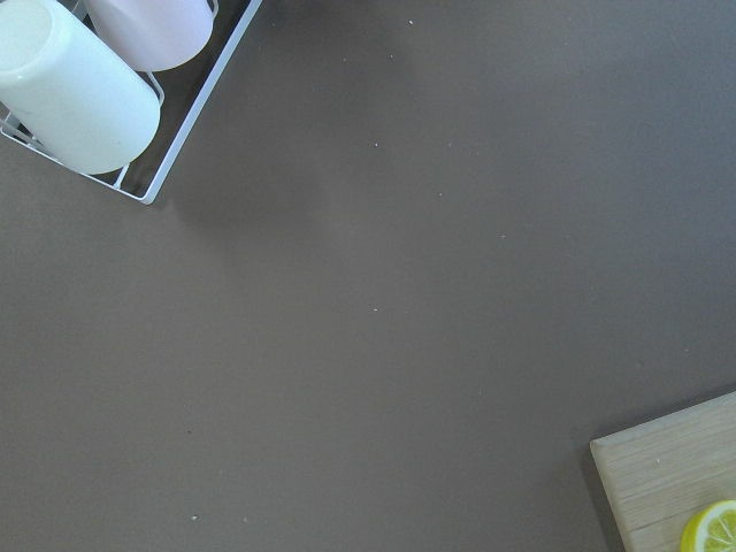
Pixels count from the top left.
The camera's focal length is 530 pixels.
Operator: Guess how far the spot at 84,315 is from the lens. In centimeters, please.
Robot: 41.2
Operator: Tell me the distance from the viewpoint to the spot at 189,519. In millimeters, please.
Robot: 391
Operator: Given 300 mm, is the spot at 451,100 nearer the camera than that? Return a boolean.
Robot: false
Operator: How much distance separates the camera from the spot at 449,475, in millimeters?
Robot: 397
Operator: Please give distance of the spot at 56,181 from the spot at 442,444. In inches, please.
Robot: 14.4
